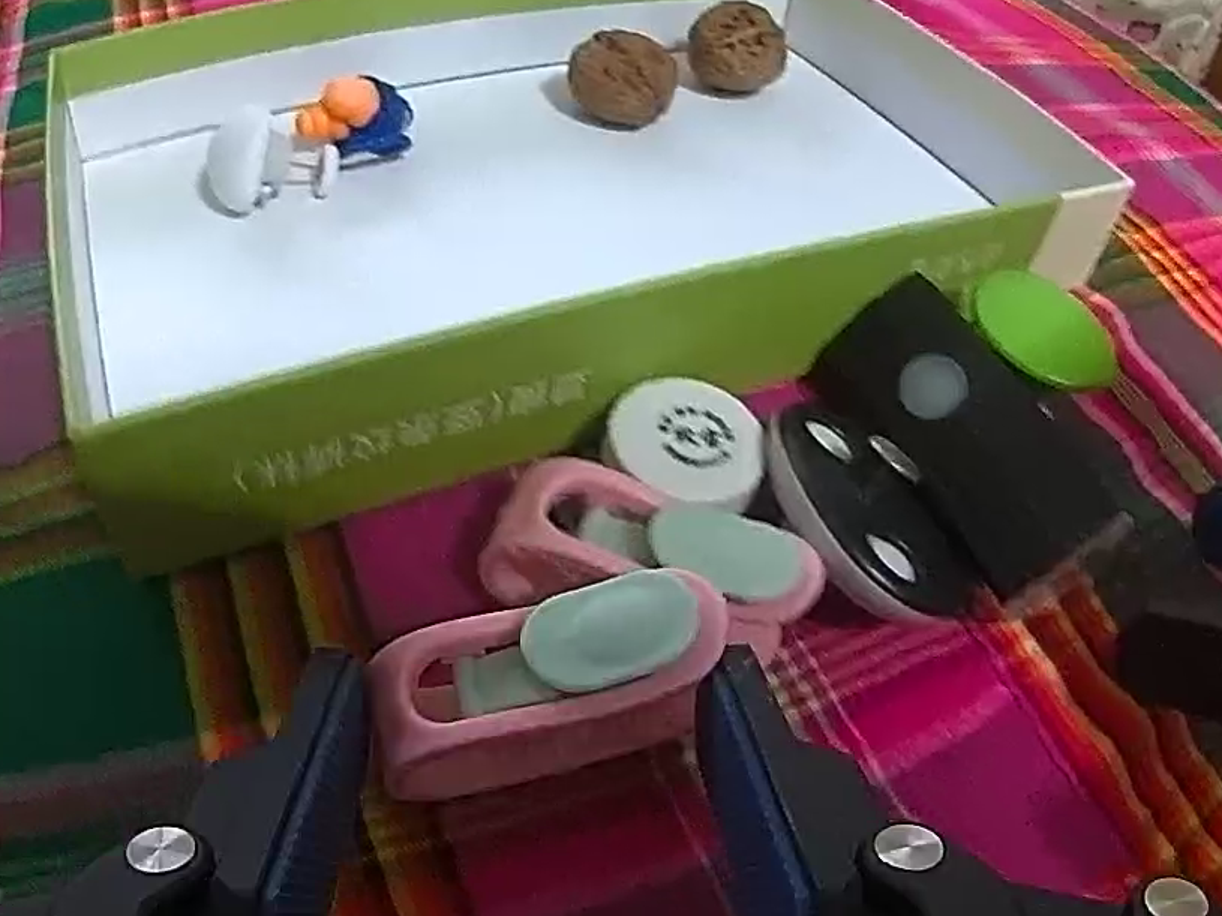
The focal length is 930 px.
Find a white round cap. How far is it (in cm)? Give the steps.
Position in the image: (676, 435)
Endpoints: (611, 412), (763, 469)
Apparent span = √((763 − 611)² + (469 − 412)²) = 162 px
True span ≈ 2.6 cm
Distance from the camera = focal length × true span ÷ apparent span = 930 × 2.6 ÷ 162 = 14.9 cm
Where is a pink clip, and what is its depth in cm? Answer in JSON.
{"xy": [534, 556], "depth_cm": 13.3}
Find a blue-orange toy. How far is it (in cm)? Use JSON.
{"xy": [360, 117], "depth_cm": 21.7}
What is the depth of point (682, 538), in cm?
13.3
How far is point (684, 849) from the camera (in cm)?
12.1
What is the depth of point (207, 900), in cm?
7.2
